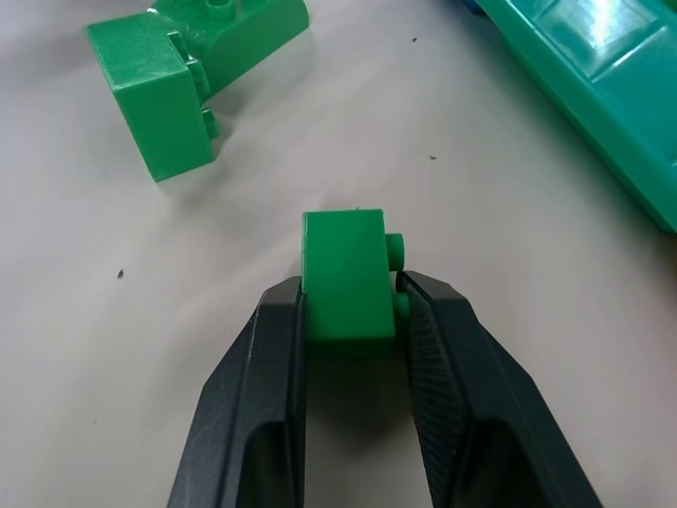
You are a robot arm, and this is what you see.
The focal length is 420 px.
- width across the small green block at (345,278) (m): 0.018
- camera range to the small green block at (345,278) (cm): 8.7
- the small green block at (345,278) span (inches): 1.3
